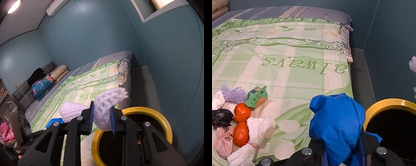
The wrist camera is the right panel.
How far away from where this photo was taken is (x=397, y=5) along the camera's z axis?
0.79 metres

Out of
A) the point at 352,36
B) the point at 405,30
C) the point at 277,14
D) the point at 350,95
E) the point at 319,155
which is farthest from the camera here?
the point at 352,36

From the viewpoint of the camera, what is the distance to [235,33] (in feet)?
2.55

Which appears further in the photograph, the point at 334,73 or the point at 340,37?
the point at 340,37

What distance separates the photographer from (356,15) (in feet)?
4.73

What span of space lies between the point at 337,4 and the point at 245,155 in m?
1.65

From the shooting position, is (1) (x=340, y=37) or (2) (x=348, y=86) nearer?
(2) (x=348, y=86)

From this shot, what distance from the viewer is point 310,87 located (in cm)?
42.7

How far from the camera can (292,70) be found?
48.5 centimetres

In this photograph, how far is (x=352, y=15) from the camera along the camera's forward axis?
57.28 inches

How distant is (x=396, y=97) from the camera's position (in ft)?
2.29

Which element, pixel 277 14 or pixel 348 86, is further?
pixel 277 14

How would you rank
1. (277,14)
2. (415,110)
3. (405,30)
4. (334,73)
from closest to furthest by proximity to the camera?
(415,110), (334,73), (405,30), (277,14)

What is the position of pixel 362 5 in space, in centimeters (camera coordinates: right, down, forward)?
(51.6, -93.6, 134.4)

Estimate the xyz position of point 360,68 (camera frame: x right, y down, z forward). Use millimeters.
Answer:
(487, -160, 1372)

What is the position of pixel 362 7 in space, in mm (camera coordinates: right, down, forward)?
(523, -916, 1365)

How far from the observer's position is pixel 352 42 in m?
1.69

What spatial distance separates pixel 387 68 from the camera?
877 millimetres

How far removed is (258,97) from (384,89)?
852mm

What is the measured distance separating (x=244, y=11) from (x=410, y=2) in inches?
70.31

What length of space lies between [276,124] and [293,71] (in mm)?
213

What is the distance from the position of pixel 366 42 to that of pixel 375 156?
173.8cm

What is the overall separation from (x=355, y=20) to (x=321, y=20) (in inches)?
32.47
